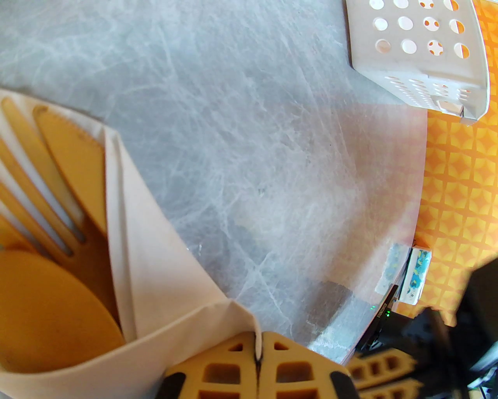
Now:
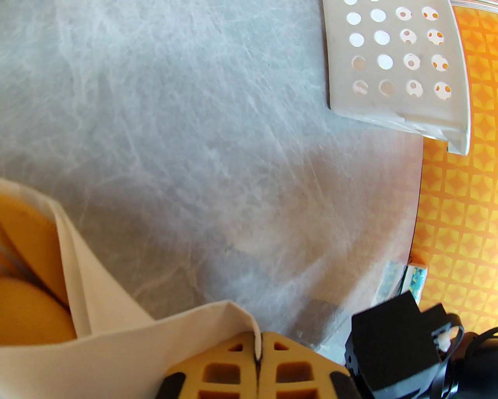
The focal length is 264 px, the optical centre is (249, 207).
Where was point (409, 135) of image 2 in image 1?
[416, 111]
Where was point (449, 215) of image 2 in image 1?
[453, 198]
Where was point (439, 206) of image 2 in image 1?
[442, 189]
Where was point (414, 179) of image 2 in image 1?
[420, 158]
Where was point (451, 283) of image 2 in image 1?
[455, 267]
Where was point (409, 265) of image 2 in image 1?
[414, 247]
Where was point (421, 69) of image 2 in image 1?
[440, 31]
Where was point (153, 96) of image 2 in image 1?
[193, 14]
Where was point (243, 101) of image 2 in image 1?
[277, 38]
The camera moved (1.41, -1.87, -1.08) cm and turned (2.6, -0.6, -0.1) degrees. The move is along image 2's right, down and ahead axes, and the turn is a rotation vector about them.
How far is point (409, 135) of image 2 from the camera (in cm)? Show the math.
Same point in image 1: (416, 111)
Lens distortion: too large to triangulate
Depth ~ 32.8 cm
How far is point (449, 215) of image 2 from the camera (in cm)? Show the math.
Same point in image 1: (453, 198)
Lens distortion: too large to triangulate
Depth ~ 49.4 cm
